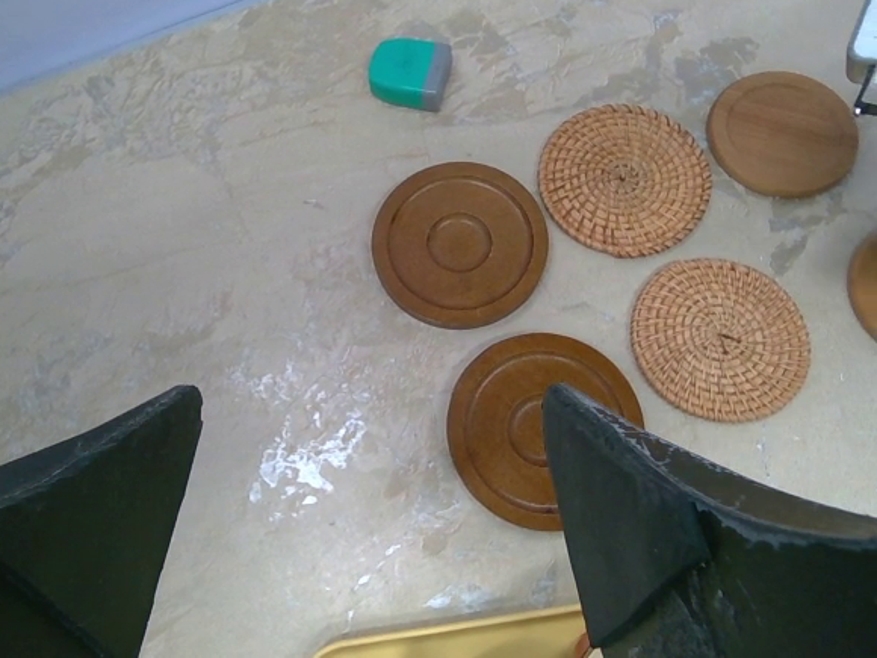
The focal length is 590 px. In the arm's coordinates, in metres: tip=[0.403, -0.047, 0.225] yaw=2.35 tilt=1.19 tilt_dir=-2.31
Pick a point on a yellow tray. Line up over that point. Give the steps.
Yellow tray: at (543, 634)
Spot straight below the gripper: (426, 464)
Offset right in the image ≈ 0.060 m
Offset up in the image ≈ -0.086 m
Image right, in the arm's axes = (cos(yaw), sin(yaw)) = (cos(2.35), sin(2.35)) = (-0.703, 0.711)
Image up, in the arm's axes = (-sin(yaw), cos(yaw)) = (-0.711, -0.703)
Move = offset right * image right + offset up * image up = 0.060 * (-0.703, 0.711) + (-0.086) * (-0.711, -0.703) = (0.019, 0.103) m
New position = tip + move = (0.403, -0.047) + (0.019, 0.103) = (0.422, 0.056) m
Length of the move = sqrt(0.019^2 + 0.103^2) = 0.105 m
Lined up to begin with (within 0.02 m)? 0.105 >= 0.02, so no
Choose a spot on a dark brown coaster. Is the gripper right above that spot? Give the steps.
Dark brown coaster: at (460, 241)
Spot straight below the gripper: (426, 464)
Offset right in the image ≈ 0.024 m
Offset up in the image ≈ 0.135 m
Image right, in the arm's axes = (cos(yaw), sin(yaw)) = (cos(2.35), sin(2.35)) = (-0.703, 0.711)
Image up, in the arm's axes = (-sin(yaw), cos(yaw)) = (-0.711, -0.703)
Move = offset right * image right + offset up * image up = 0.024 * (-0.703, 0.711) + 0.135 * (-0.711, -0.703) = (-0.113, -0.078) m
New position = tip + move = (0.403, -0.047) + (-0.113, -0.078) = (0.290, -0.125) m
Length of the move = sqrt((-0.113)^2 + (-0.078)^2) = 0.137 m
Lined up (within 0.02 m)? 0.137 >= 0.02, so no
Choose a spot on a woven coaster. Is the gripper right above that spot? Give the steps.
Woven coaster: at (625, 174)
Spot straight below the gripper: (426, 464)
Offset right in the image ≈ 0.130 m
Offset up in the image ≈ 0.178 m
Image right, in the arm's axes = (cos(yaw), sin(yaw)) = (cos(2.35), sin(2.35)) = (-0.703, 0.711)
Image up, in the arm's axes = (-sin(yaw), cos(yaw)) = (-0.711, -0.703)
Move = offset right * image right + offset up * image up = 0.130 * (-0.703, 0.711) + 0.178 * (-0.711, -0.703) = (-0.218, -0.033) m
New position = tip + move = (0.403, -0.047) + (-0.218, -0.033) = (0.185, -0.080) m
Length of the move = sqrt((-0.218)^2 + (-0.033)^2) = 0.220 m
Lined up (within 0.02 m)? 0.220 >= 0.02, so no
